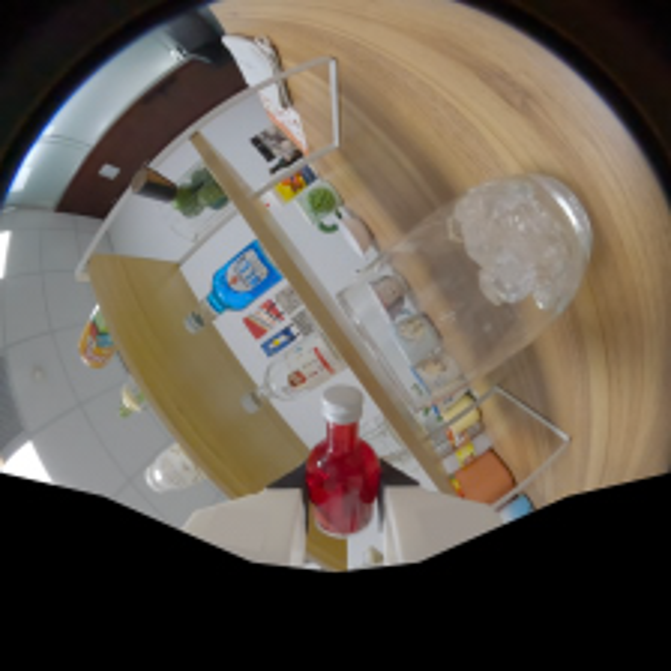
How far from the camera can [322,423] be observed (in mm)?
2167

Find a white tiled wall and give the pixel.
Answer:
(46,345)

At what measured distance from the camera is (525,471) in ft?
1.35

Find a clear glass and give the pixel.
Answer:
(486,292)

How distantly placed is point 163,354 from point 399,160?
1.055ft

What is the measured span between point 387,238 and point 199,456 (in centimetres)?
46.3

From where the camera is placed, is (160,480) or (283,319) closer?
(160,480)

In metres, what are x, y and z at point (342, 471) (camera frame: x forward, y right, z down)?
(0.096, 0.003, 0.054)

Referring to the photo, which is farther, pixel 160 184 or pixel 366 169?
pixel 366 169

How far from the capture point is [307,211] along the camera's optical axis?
574mm

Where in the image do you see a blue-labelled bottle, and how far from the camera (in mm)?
(241, 277), 180 mm

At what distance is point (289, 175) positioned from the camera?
332 mm

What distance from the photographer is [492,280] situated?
0.242 feet

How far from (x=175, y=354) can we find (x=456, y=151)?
12.91 inches

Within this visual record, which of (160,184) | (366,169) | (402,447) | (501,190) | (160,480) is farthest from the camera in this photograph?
(366,169)

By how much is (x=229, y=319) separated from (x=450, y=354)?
2.18m

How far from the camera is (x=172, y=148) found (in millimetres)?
1756

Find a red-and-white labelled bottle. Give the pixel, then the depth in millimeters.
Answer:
(301, 372), 193 millimeters

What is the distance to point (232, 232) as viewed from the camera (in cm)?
192.2

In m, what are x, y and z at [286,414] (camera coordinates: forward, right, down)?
(2.170, -0.429, 0.671)

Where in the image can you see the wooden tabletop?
[525,106]

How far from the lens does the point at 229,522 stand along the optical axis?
6.5 centimetres
